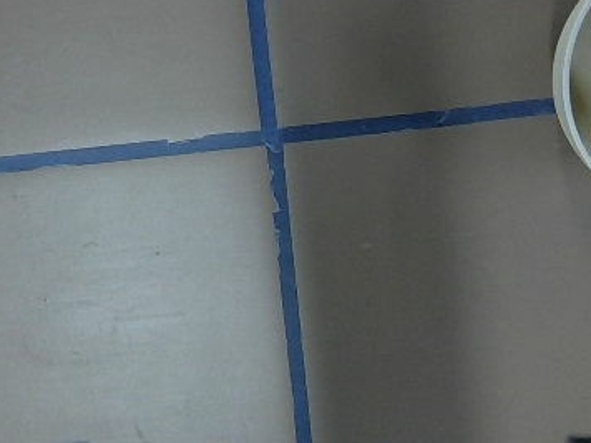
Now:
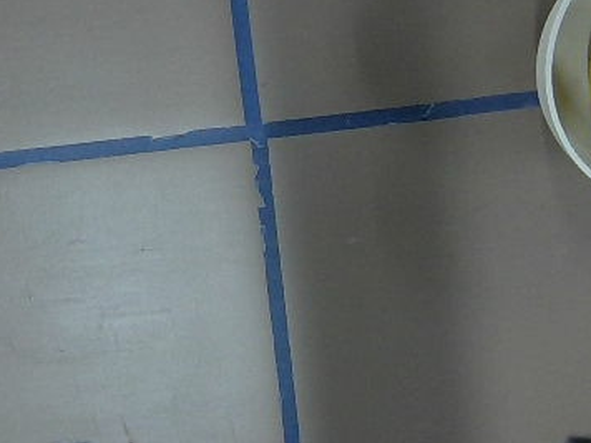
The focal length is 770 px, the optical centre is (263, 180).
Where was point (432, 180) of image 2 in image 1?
[446, 186]
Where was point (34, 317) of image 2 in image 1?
[48, 320]
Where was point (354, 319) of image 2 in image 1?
[367, 324]
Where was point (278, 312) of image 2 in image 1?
[291, 317]
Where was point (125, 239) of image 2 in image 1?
[140, 243]
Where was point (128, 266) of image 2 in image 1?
[143, 269]
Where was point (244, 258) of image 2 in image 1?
[258, 262]
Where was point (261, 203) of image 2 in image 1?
[276, 207]
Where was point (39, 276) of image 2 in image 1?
[53, 278]
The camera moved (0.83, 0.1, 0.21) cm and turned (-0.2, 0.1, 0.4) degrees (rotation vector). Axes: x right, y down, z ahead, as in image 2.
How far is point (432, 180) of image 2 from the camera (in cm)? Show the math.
Same point in image 1: (446, 186)
Lens distortion: small
With the camera's turn undone = (446, 186) rotated by (0.2, -0.1, -0.4) degrees = (445, 182)
Disparity in x = 445 - 432 = 13 px
Pixels from centre = 445 - 263 = 182 px
Depth = (focal length × move right - pixels from centre × move ahead) / disparity = (770 × 0.83 - 182 × 0.21) / 13 = (639.1 - 38.22) / 13 = 600.88 / 13 = 46.2 cm
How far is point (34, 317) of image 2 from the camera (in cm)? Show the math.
Same point in image 1: (48, 320)
Lens distortion: small
With the camera's turn undone = (48, 320) rotated by (0.2, -0.1, -0.4) degrees = (48, 319)
Disparity in x = 48 - 34 = 14 px
Pixels from centre = 48 - 263 = -215 px
Depth = (focal length × move right - pixels from centre × move ahead) / disparity = (770 × 0.83 - (-215) × 0.21) / 14 = (639.1 - (-45.15)) / 14 = 684.25 / 14 = 48.9 cm
